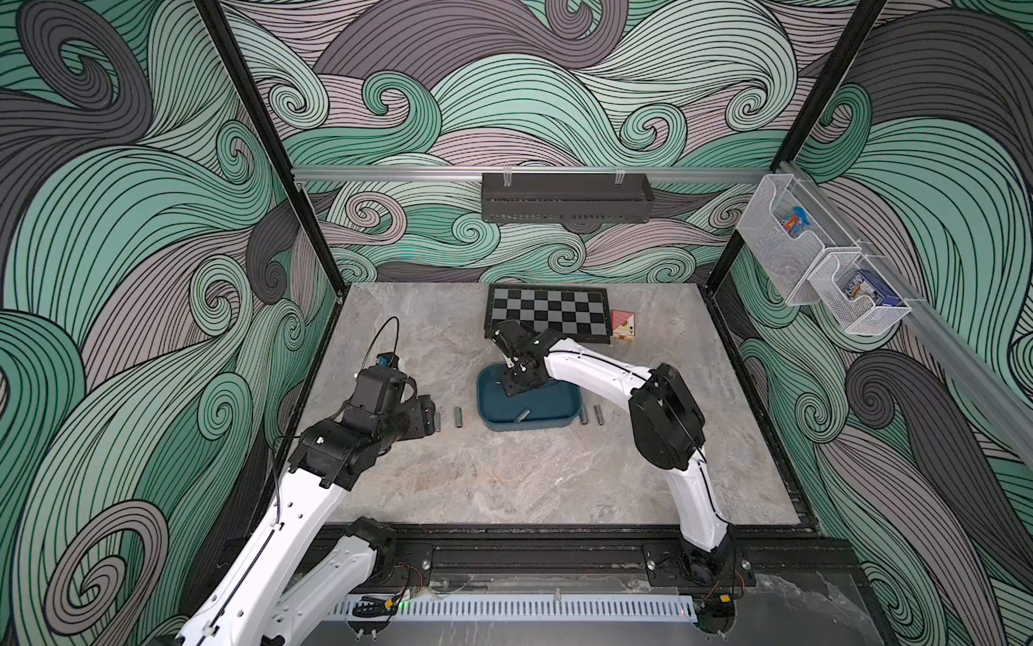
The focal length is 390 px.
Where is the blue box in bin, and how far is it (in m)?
(874, 287), 0.656 m
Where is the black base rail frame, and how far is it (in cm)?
(780, 556), 77.0 cm
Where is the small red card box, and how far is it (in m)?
(623, 322), 1.119 m
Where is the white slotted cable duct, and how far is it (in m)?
(620, 606), 0.712 m
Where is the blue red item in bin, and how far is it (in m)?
(798, 219), 0.843 m
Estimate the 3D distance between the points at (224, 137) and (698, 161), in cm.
104.9
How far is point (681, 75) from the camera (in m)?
0.826
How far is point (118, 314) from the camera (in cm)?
56.2
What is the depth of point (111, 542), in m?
0.554
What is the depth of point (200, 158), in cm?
71.8
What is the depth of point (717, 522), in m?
0.628
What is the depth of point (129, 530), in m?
0.580
